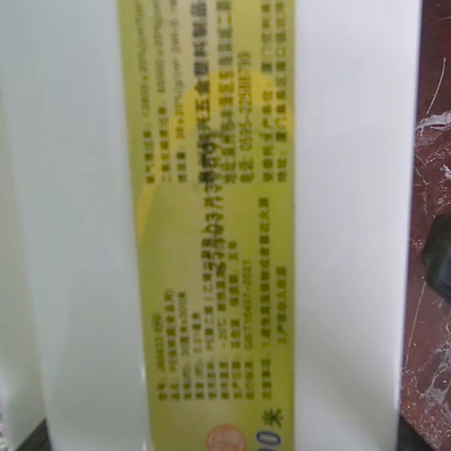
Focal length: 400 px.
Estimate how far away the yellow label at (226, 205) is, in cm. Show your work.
Actual size ≈ 2.8 cm
Endpoints: (134, 206), (293, 205)
Size in pixels = √((293 - 134)² + (206 - 205)²) = 159 px
Distance from the camera = focal length × actual size / size in pixels = 400 × 2.8 / 159 = 7.0 cm
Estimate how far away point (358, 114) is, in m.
0.069
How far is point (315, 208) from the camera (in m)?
0.072
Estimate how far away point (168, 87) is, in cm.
6.7
